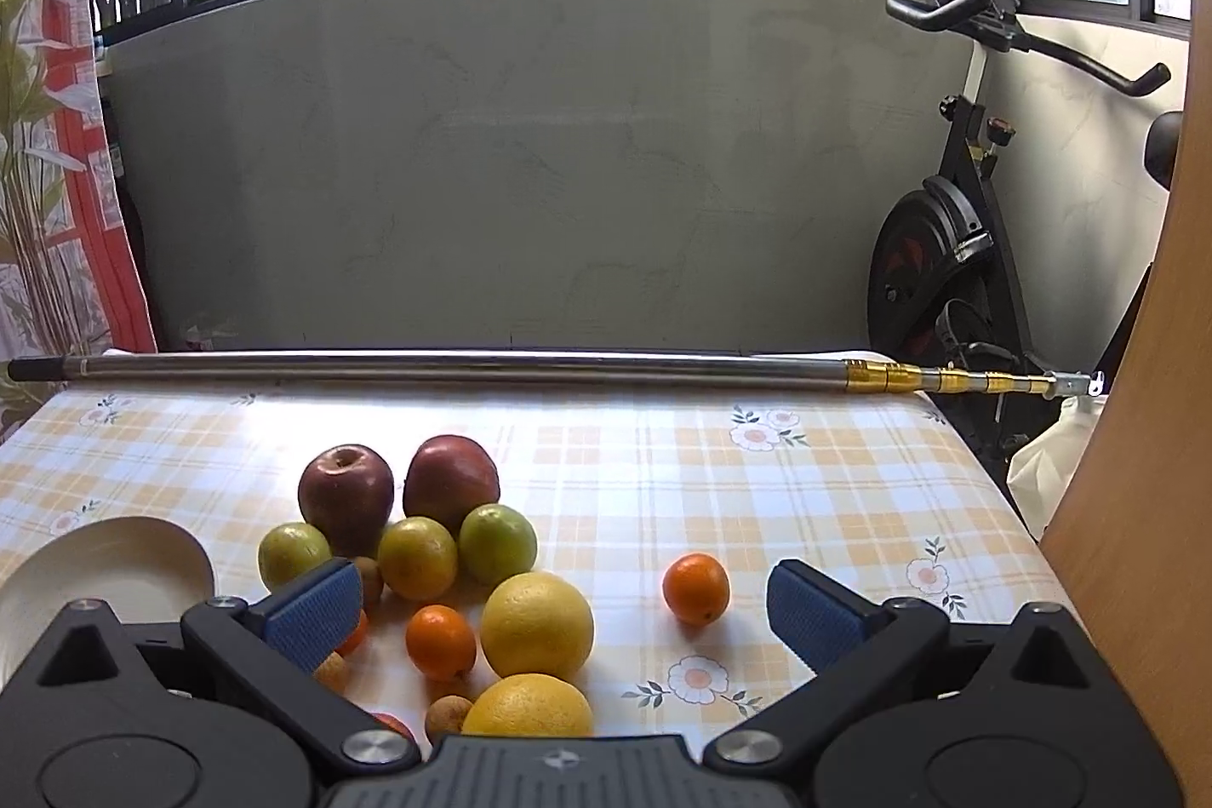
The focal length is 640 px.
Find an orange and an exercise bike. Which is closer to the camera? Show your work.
Orange: at (694, 581), depth ≈ 31.9 cm
Exercise bike: at (922, 277), depth ≈ 109.0 cm
Compare the depths: 31.9 < 109.0
Answer: orange
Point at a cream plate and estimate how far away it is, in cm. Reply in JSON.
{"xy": [146, 566], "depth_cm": 35.2}
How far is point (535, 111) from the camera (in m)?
1.32
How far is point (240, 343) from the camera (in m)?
1.65
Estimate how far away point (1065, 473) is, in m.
0.51
